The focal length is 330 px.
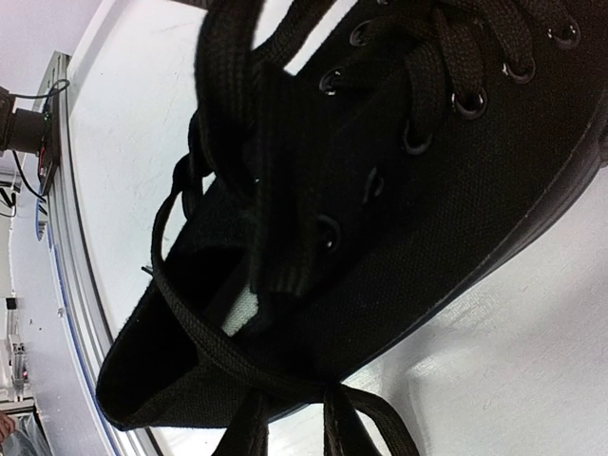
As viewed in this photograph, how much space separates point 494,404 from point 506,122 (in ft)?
0.296

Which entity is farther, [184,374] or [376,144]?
[184,374]

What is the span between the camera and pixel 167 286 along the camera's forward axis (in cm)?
7.8

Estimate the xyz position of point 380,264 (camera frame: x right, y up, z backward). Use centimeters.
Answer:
(1.9, -0.8, -7.4)

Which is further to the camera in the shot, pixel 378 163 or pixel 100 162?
pixel 100 162

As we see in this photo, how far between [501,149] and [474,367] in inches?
2.87

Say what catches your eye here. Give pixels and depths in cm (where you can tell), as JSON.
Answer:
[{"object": "shoe", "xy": [427, 190], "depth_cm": 6.8}, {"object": "lace", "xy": [225, 352]}]

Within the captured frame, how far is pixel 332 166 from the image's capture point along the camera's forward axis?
62 millimetres

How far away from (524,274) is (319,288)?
6.8 cm

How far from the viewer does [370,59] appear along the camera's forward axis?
69 millimetres

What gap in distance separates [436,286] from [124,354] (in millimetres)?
96

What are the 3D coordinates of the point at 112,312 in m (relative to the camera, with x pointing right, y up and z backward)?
(-0.153, -0.069, -0.238)

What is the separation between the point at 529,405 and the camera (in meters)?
0.080

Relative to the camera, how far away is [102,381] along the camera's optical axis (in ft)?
0.302

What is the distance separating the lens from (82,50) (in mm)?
397

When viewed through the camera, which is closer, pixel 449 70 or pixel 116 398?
pixel 449 70

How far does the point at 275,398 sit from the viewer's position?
0.301ft

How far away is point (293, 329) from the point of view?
0.273ft
